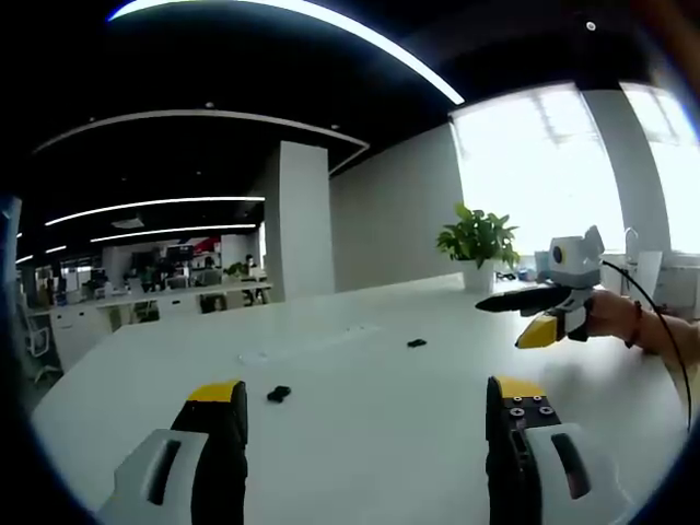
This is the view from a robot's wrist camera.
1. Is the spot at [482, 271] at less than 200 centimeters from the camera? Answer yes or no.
yes
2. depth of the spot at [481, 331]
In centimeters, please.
39.9 centimeters
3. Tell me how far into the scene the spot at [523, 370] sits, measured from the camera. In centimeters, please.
22.9 centimeters
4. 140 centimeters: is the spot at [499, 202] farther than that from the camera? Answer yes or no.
yes
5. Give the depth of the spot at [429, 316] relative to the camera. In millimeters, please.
563 millimeters
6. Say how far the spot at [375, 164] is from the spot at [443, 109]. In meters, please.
1.279 meters
